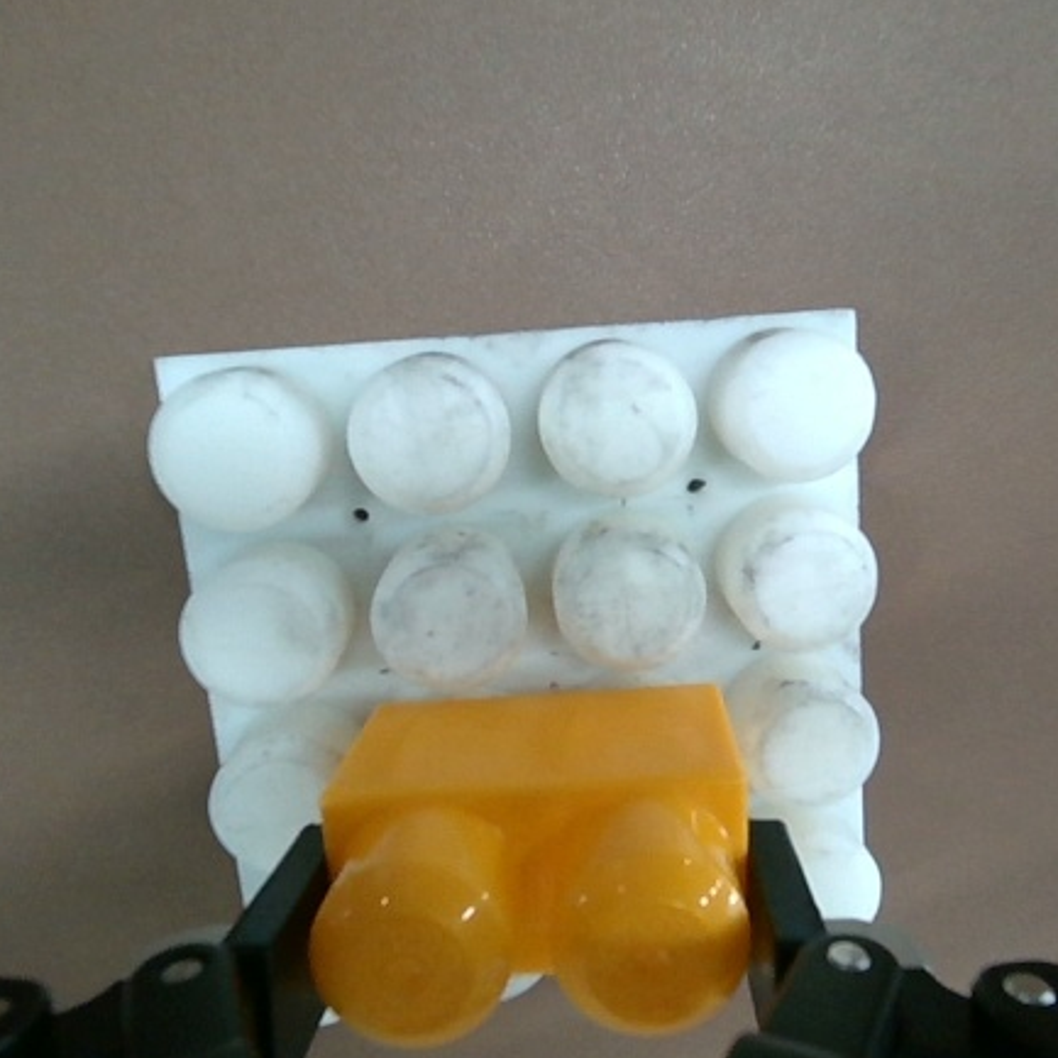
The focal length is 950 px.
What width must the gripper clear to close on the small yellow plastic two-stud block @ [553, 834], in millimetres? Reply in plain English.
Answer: For the small yellow plastic two-stud block @ [553, 834], the width is 56 mm.
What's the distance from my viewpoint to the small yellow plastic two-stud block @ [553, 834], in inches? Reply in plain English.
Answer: The camera sees the small yellow plastic two-stud block @ [553, 834] at a depth of 5.3 in.
